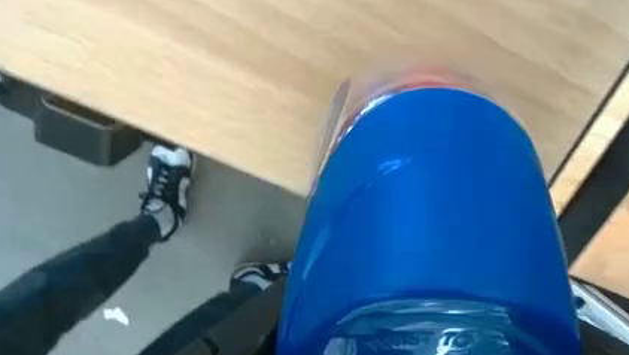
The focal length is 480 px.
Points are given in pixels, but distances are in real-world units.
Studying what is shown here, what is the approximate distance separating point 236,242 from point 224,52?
1.195 metres

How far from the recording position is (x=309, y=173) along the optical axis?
154 millimetres

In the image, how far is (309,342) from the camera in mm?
59

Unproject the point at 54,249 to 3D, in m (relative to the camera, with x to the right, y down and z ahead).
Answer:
(-0.749, 0.211, 1.436)

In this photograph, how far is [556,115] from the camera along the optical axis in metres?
0.134

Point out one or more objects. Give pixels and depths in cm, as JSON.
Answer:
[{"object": "blue bottle", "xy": [427, 267], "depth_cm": 5.4}]

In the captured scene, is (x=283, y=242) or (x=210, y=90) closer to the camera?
(x=210, y=90)

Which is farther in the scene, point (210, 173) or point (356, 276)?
point (210, 173)

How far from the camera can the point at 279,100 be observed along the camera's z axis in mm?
148

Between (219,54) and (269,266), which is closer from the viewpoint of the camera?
(219,54)

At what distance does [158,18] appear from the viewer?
0.145m

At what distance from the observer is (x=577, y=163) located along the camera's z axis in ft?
0.448

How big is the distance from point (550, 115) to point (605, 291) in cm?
24.7

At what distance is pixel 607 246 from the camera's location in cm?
30.2

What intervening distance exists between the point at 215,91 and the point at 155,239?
1.121 meters

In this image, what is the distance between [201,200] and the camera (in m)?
1.270

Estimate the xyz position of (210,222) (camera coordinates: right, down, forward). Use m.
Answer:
(-0.271, 0.122, 1.294)
